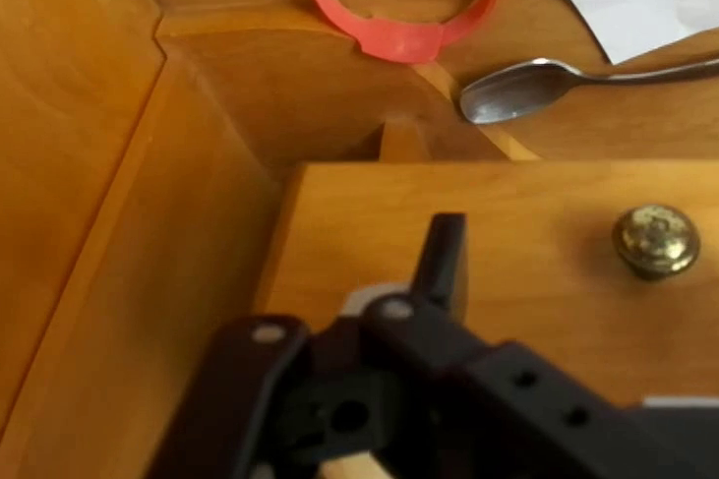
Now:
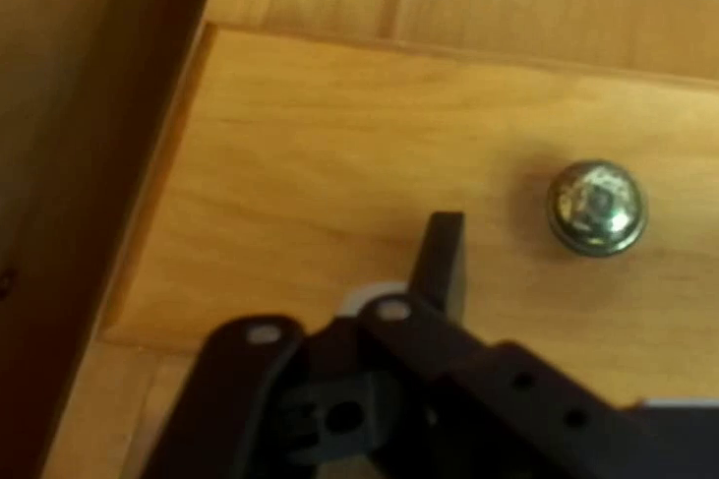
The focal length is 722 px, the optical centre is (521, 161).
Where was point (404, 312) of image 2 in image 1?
on the gripper
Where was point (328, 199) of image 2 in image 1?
hidden
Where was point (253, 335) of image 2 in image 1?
on the gripper
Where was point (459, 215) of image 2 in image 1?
on the gripper
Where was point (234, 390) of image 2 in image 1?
on the gripper
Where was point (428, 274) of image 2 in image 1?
on the gripper
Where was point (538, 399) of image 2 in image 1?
on the gripper
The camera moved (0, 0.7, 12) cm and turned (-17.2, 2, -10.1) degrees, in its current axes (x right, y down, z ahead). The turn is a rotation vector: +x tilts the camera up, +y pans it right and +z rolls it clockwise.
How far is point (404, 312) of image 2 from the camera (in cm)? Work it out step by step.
In image 1: it moves with the camera, so can't triangulate
Depth by eye ≈ 11.4 cm
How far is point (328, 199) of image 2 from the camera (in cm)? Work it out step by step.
In image 1: hidden, so can't triangulate
Depth by eye ≈ 17.3 cm
